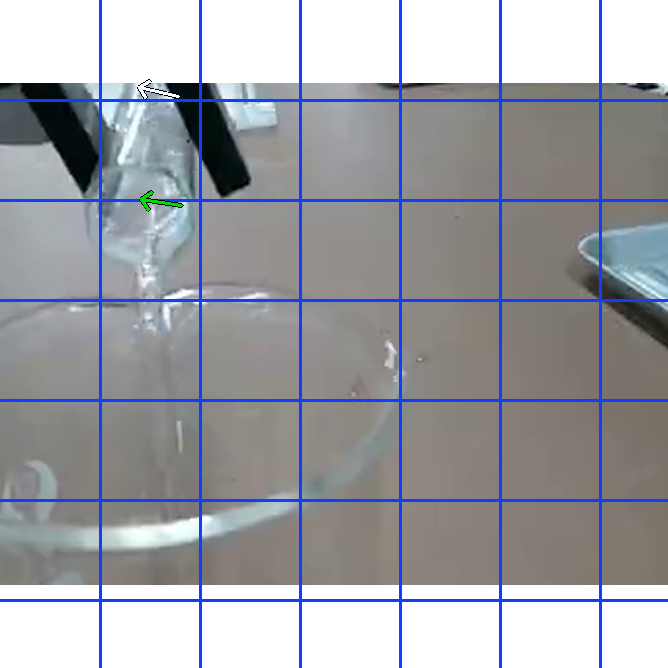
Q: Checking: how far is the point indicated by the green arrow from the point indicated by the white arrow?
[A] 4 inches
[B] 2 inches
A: B
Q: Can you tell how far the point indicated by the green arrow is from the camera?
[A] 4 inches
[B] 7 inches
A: B
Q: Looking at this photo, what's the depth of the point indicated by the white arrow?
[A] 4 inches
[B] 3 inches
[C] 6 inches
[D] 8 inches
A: D
